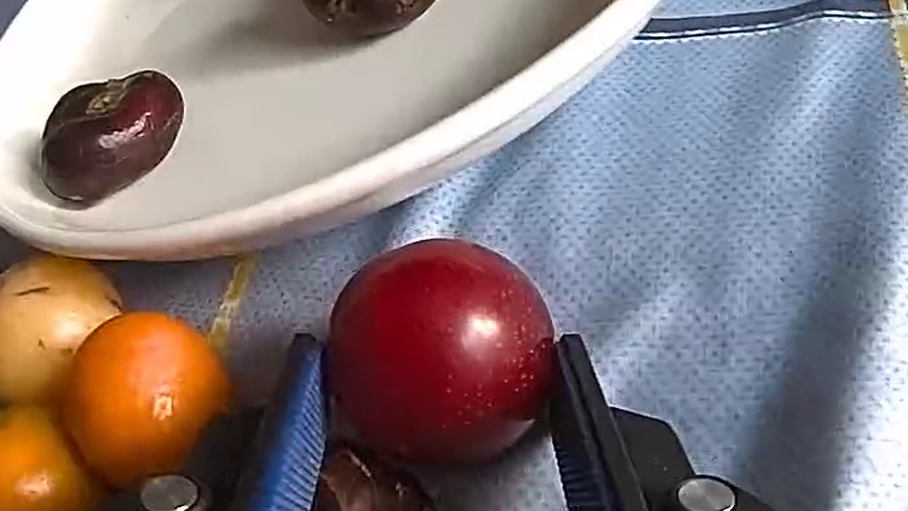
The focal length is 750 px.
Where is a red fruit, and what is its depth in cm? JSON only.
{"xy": [438, 334], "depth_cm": 11.1}
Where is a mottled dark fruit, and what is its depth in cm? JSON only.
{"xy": [109, 132], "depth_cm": 18.8}
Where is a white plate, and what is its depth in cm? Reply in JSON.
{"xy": [304, 132], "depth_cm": 19.6}
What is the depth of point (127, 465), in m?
0.123
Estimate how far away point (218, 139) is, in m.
0.206
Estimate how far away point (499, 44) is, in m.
0.193
